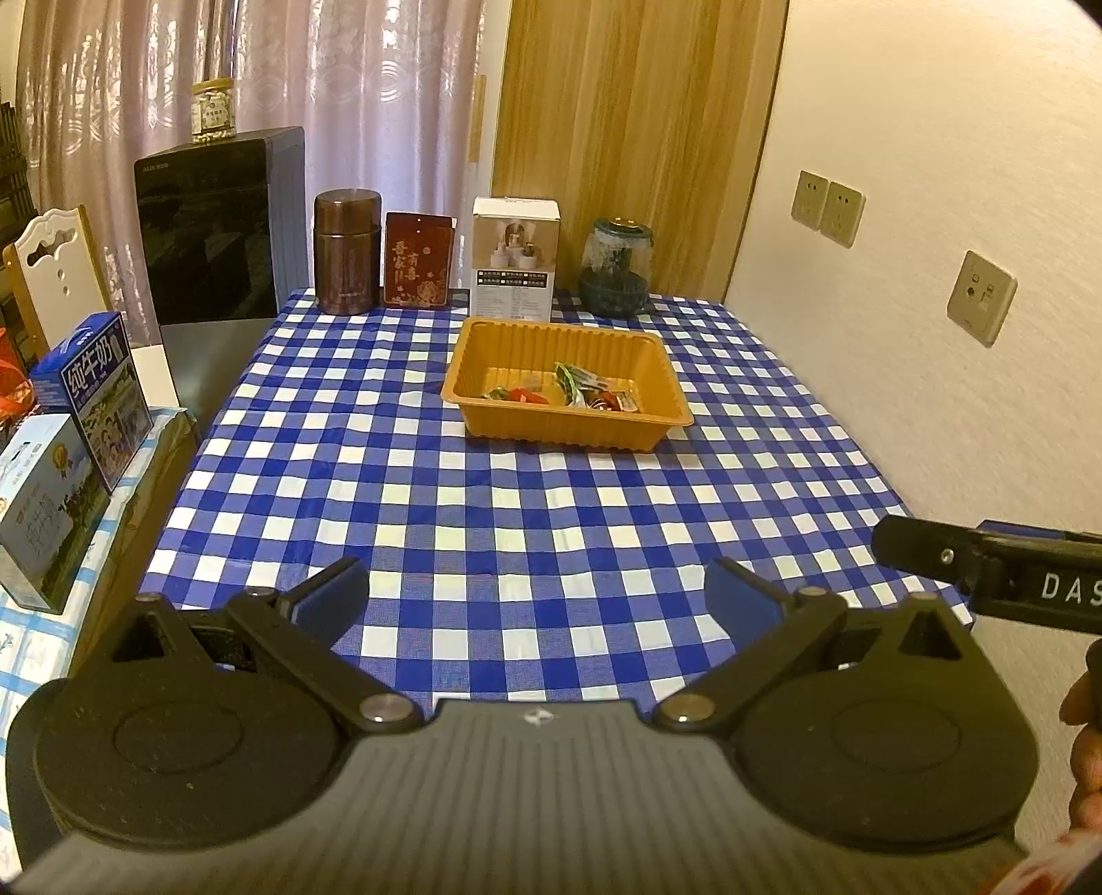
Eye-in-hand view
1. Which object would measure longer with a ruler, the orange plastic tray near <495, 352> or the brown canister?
The orange plastic tray.
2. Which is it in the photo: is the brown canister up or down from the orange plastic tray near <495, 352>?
Up.
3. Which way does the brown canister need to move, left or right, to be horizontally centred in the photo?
Right.
